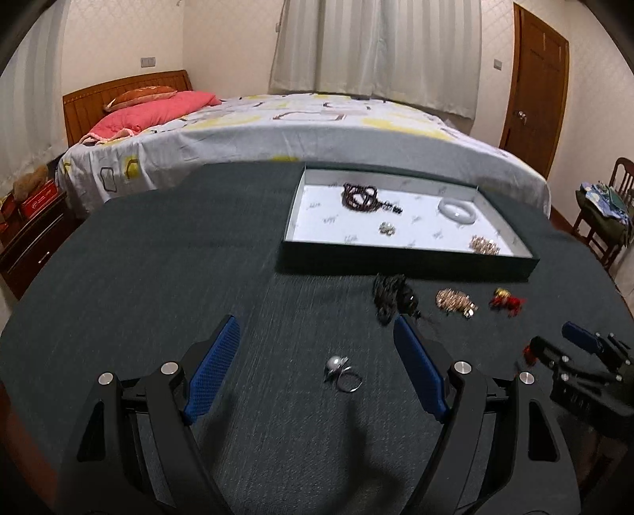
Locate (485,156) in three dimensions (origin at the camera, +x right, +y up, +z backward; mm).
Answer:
(447, 265, -498)

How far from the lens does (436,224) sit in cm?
32.1

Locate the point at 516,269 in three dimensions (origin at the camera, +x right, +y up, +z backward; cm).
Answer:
(24.8, -1.6, -23.0)

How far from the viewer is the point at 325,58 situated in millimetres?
1364

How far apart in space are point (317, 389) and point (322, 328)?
5.4cm

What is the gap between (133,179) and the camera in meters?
0.629

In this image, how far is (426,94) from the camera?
1416mm

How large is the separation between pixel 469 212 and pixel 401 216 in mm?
141

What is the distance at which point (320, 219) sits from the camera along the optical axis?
318 mm

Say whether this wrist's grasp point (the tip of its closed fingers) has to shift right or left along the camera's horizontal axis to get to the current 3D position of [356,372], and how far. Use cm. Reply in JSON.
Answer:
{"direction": "right", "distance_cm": 2.9}

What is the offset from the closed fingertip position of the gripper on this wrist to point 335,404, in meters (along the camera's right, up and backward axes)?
(0.012, -0.068, -0.016)

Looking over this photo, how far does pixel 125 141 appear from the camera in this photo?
0.616m

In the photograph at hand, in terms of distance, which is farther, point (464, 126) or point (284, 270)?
point (464, 126)

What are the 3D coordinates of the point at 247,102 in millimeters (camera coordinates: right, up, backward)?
(-407, 898, -1189)

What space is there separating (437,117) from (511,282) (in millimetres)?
1900

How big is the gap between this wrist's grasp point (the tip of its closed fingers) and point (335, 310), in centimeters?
8.2

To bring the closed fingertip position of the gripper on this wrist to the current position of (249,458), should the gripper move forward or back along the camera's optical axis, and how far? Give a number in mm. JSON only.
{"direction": "back", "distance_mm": 19}

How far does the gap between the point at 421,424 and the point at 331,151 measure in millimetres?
569

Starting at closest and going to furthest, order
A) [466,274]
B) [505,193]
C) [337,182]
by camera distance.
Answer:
[466,274] → [337,182] → [505,193]

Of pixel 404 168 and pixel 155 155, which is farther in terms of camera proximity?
pixel 155 155

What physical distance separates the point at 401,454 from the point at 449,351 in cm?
9.8

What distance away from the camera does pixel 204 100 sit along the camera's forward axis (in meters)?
1.196

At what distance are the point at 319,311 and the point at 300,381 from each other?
0.216ft

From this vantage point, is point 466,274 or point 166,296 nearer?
point 166,296

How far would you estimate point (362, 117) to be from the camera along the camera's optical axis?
2.243ft

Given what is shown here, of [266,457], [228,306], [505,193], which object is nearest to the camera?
[266,457]

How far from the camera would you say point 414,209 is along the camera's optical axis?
1.150ft
